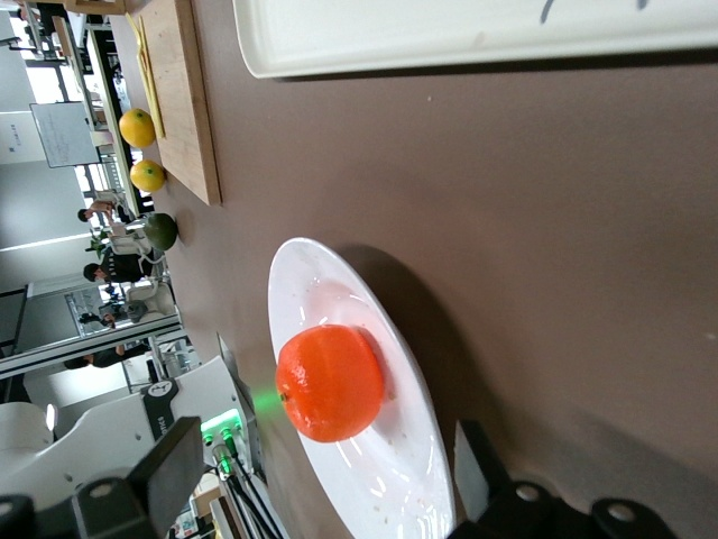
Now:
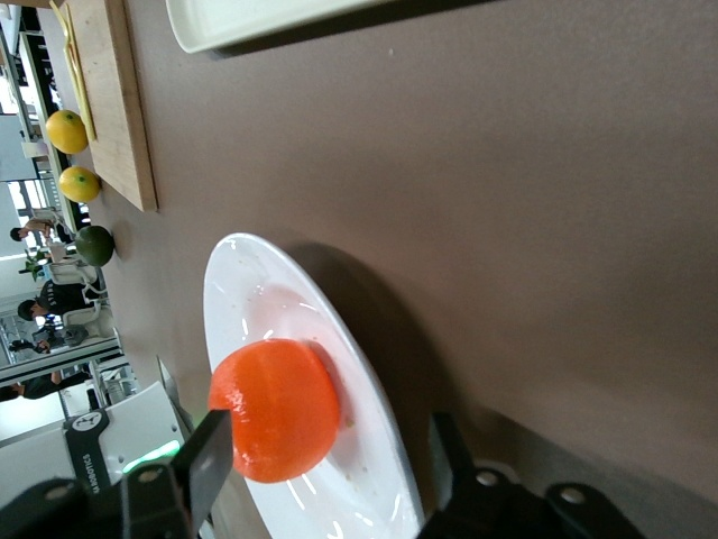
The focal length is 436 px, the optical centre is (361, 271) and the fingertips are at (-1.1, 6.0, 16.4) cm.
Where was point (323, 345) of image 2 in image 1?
[370, 331]
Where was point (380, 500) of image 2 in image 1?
[416, 460]
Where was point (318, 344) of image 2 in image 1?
[366, 329]
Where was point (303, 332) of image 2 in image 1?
[353, 320]
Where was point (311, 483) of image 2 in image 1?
[358, 446]
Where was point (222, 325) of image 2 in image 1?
[283, 311]
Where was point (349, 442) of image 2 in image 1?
[391, 413]
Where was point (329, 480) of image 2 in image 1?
[373, 443]
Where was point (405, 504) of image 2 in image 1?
[437, 463]
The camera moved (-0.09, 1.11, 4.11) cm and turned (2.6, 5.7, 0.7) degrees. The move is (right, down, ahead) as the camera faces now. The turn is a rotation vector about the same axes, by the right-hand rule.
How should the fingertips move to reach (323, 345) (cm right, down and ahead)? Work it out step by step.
Same point in image 1: (370, 331)
Lens distortion: small
Corrected for the turn = (370, 331) rotated by (-2.6, -5.7, -0.7) degrees = (327, 352)
Disparity in y = 352 - 345 = 7 px, too small to triangulate
Depth ≈ 22.8 cm
Right of the camera = (x - centre x) · depth / focal length = (323 - 361) · 22.8 / 436 = -2.0 cm
Down from the camera = (y - centre y) · depth / focal length = (345 - 271) · 22.8 / 436 = 3.9 cm
From the fingertips = (right, down, depth) - fingertips = (-2.0, 3.9, 22.8) - (-1.1, 6.0, 16.4) = (-0.9, -2.1, 6.4) cm
If I closed now, would that point be between the fingertips? no
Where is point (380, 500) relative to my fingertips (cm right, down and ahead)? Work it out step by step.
Same point in image 1: (416, 460)
Lens distortion: small
Corrected for the turn = (416, 460) rotated by (-2.6, -5.7, -0.7) degrees = (375, 482)
Disparity in y = 482 - 500 = -18 px
Pixels from centre = 482 - 271 = 211 px
Depth = (focal length · move down - pixels from centre · move ahead) / disparity = (436 · 1.11 - 211 · 4.11) / (-18) = (483.96 - 867.21) / (-18) = -383.25 / (-18) = 21.3 cm
Right of the camera = (x - centre x) · depth / focal length = (380 - 361) · 21.3 / 436 = 0.9 cm
Down from the camera = (y - centre y) · depth / focal length = (500 - 271) · 21.3 / 436 = 11.2 cm
From the fingertips = (right, down, depth) - fingertips = (0.9, 11.2, 21.3) - (-1.1, 6.0, 16.4) = (2.0, 5.2, 4.9) cm
If I closed now, would that point be between the fingertips? no
